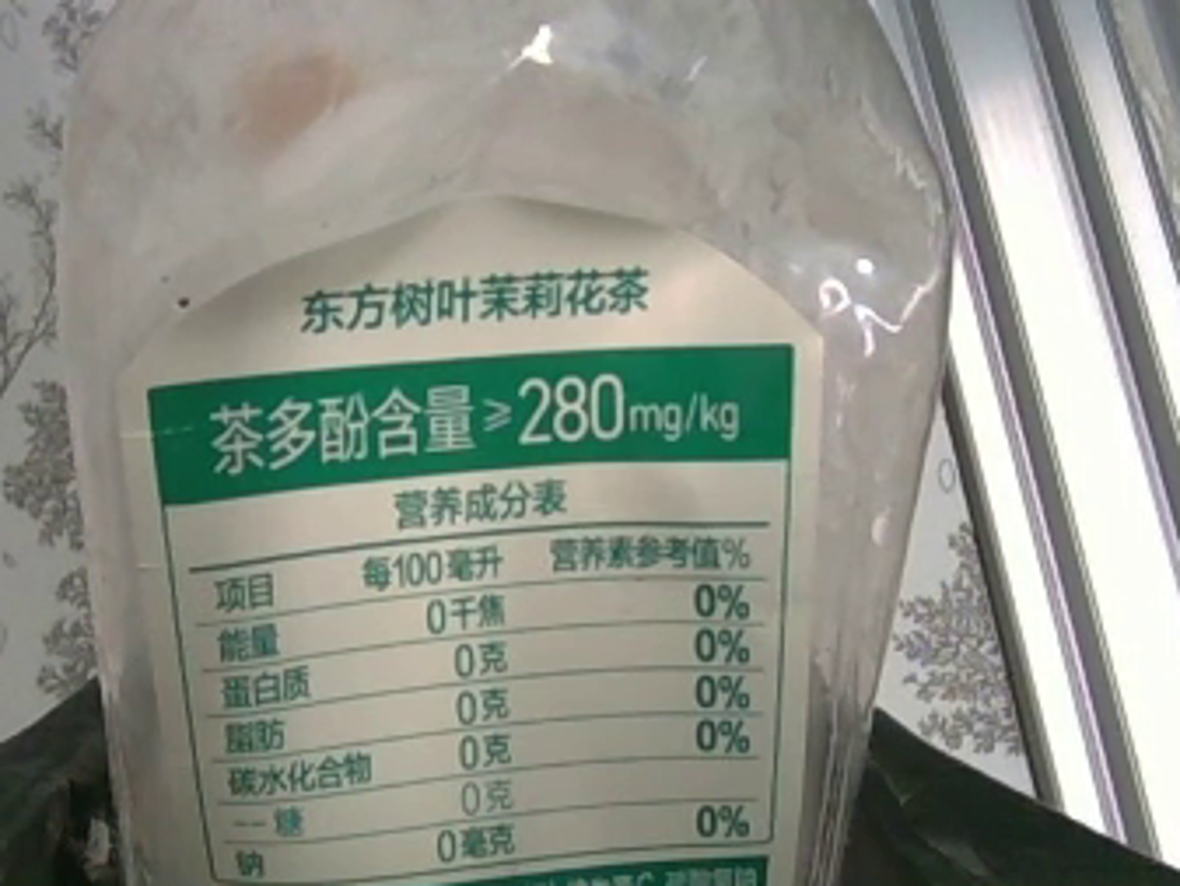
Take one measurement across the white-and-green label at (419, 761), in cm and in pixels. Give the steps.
True size ≈ 4.3 cm
Endpoints: (166, 761), (807, 761)
Apparent size = 807 - 166 = 641 px
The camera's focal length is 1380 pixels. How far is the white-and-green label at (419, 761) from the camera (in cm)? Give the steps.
Depth = focal length × true size / apparent size = 1380 × 4.3 / 641 = 9.3 cm
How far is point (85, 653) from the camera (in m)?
0.339
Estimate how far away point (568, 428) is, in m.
0.085
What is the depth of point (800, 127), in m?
0.087
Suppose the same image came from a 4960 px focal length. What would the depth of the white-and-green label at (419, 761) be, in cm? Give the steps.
Depth = focal length × true size / apparent size = 4960 × 4.3 / 641 = 33.3 cm
